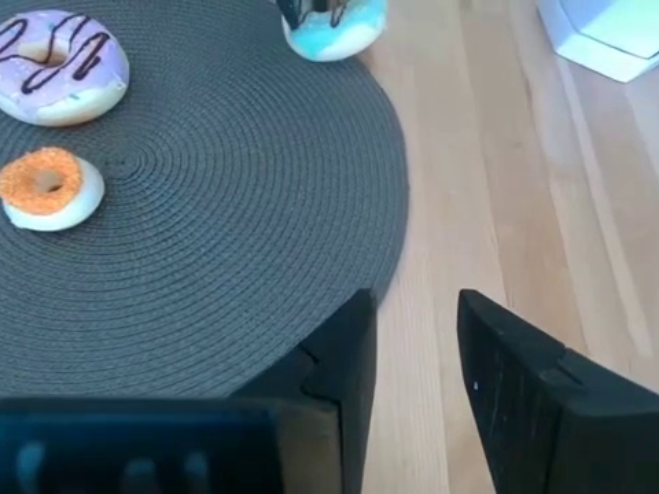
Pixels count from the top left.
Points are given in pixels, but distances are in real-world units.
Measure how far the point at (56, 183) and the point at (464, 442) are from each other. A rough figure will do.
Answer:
266 millimetres
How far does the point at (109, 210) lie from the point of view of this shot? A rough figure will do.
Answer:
282 millimetres
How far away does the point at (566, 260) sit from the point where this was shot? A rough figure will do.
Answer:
287 millimetres
